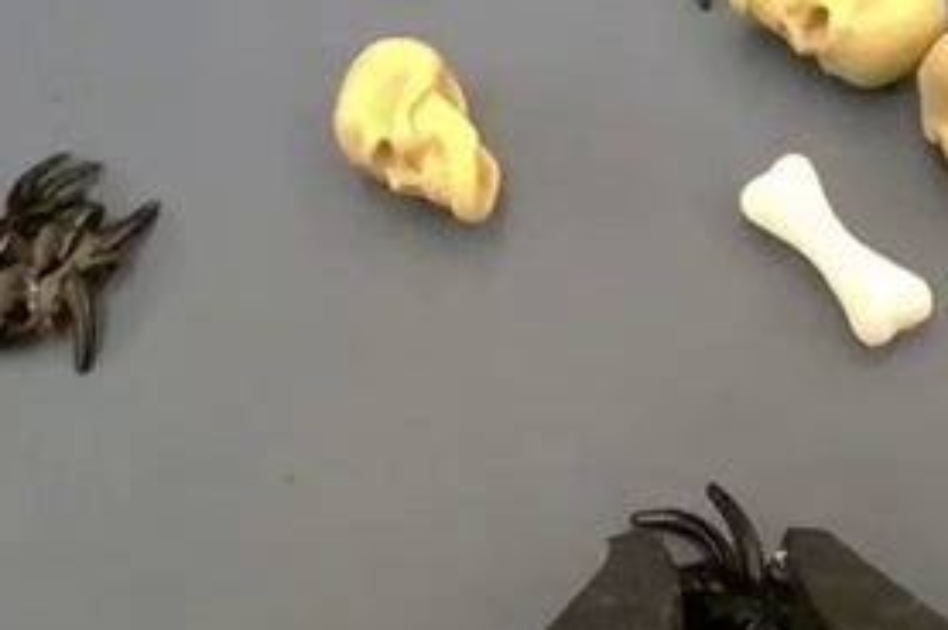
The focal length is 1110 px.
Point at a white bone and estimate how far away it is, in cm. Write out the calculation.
Pixel: (836, 251)
Endpoints: (764, 172), (909, 331)
Apparent size = √((909 - 764)² + (331 - 172)²) = 215 px
Physical size ≈ 2.5 cm
Distance = focal length × physical size / apparent size = 1110 × 2.5 / 215 = 12.9 cm
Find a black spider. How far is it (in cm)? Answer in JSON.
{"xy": [723, 597], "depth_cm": 11.2}
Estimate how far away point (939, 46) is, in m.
0.127
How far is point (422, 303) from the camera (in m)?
0.131
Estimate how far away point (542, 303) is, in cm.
13.0
